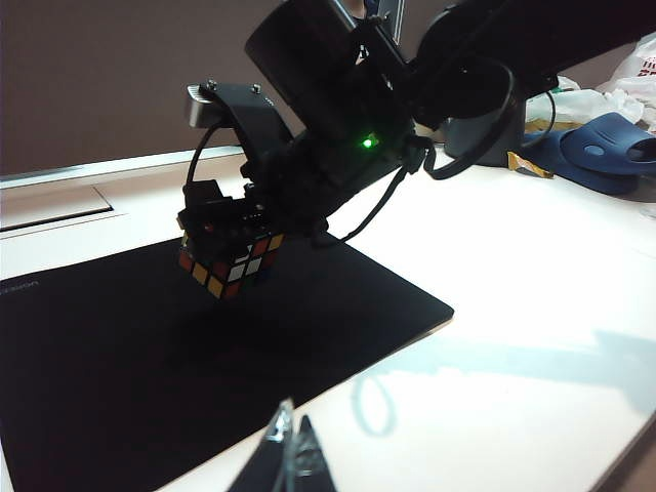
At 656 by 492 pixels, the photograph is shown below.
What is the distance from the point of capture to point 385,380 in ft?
1.21

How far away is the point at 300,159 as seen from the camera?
0.31 meters

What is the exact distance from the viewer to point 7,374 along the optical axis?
340 mm

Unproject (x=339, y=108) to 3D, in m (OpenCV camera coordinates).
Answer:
(0.002, -0.080, 0.270)

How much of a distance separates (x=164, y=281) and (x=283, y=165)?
0.21 m

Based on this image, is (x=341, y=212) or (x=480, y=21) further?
(x=341, y=212)

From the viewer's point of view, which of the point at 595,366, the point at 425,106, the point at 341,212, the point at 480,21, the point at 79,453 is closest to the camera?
the point at 480,21

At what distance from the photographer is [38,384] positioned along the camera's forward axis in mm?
334

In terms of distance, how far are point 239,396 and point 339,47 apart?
0.800 ft

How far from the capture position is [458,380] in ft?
1.23

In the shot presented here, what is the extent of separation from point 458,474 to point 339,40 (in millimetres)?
274

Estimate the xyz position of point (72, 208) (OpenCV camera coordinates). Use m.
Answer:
(-0.333, -0.049, 0.590)

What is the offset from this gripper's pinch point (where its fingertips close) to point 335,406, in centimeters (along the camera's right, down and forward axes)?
(0.8, 7.9, 24.5)

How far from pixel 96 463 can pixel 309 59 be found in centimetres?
27.0

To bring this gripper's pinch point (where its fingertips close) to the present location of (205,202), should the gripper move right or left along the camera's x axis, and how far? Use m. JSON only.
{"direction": "left", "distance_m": 0.079}

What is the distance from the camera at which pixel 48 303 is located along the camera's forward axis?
415mm

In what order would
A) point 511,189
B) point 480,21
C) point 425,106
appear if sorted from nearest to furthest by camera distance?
1. point 480,21
2. point 425,106
3. point 511,189

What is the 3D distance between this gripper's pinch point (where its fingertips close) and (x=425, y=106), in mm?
209

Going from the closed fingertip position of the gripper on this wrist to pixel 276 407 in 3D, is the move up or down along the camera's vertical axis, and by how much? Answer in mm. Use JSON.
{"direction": "down", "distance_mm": 77}

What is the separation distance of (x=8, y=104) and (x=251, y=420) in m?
0.53

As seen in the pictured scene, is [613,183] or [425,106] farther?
[613,183]

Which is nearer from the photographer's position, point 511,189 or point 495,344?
point 495,344

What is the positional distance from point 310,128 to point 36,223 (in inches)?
16.86

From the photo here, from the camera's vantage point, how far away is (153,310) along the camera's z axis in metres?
0.42

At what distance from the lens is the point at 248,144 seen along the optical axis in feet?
1.09

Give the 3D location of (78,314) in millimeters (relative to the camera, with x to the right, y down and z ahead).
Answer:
(-225, 58, 407)

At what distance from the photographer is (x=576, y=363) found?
40.4 centimetres
